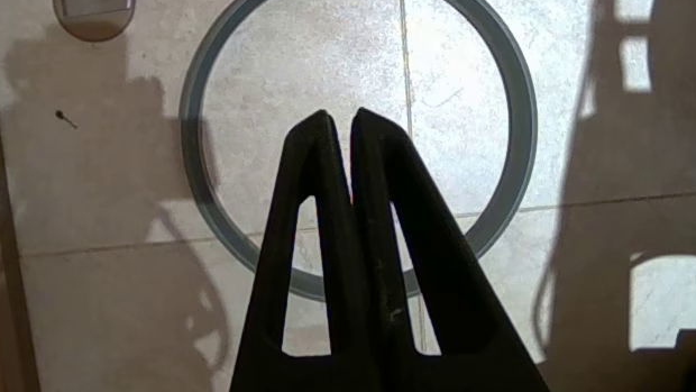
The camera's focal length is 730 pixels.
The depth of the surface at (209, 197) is 0.547 meters.
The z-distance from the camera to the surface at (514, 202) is 0.575 meters.
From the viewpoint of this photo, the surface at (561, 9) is 0.554 meters away.
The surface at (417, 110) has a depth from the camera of 0.557 meters.
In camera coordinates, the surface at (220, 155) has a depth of 0.545 meters.
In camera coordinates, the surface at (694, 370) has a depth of 0.598 meters.
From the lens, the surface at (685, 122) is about 0.582 meters away.
